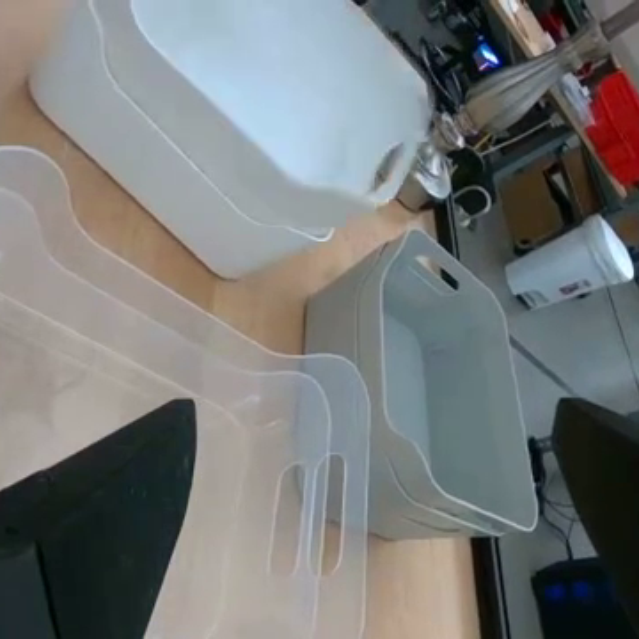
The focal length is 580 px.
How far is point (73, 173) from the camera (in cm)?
33.0
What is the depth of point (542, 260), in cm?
322.7
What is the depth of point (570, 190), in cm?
345.9
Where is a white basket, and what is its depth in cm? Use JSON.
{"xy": [418, 327], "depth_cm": 50.7}
